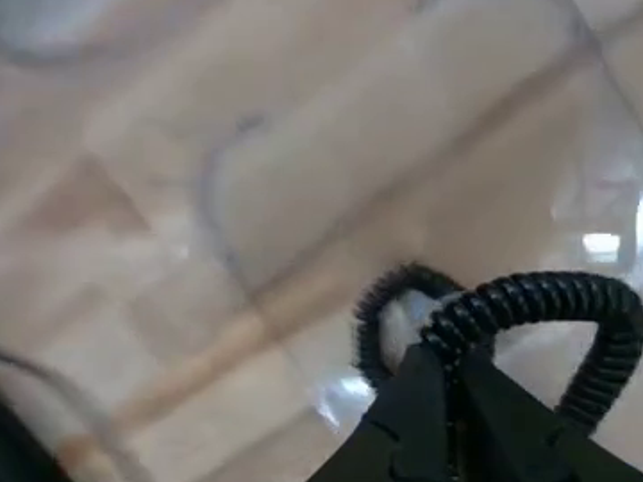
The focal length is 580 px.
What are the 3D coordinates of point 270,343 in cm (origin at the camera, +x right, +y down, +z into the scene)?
(-1.9, 3.9, 22.3)

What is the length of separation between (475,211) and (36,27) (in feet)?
0.55

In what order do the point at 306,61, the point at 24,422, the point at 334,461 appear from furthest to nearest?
the point at 24,422 > the point at 306,61 > the point at 334,461

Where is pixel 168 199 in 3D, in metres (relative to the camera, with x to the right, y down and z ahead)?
(-0.055, -0.015, 0.223)

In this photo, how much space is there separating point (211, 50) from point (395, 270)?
0.324 ft

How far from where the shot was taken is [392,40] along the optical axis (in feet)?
0.64

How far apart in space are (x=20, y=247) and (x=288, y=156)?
11.5 cm

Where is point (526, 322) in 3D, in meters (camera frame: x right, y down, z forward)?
(0.037, 0.015, 0.099)

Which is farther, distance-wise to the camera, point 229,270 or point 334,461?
point 229,270

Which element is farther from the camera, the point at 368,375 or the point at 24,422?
the point at 24,422

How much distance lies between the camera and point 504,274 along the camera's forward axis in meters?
0.20

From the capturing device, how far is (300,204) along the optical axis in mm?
211

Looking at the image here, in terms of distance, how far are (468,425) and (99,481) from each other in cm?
21.9

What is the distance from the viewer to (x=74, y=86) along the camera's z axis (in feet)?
0.74

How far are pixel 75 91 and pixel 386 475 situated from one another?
0.675 ft

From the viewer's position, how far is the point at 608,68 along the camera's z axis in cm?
17.8

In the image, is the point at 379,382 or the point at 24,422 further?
the point at 24,422

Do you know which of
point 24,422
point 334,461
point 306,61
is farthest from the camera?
point 24,422

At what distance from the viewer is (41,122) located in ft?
0.76

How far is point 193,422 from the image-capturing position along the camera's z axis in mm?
237

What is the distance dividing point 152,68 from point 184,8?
0.02m

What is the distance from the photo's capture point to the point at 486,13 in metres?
0.18

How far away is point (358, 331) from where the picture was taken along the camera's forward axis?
204 millimetres
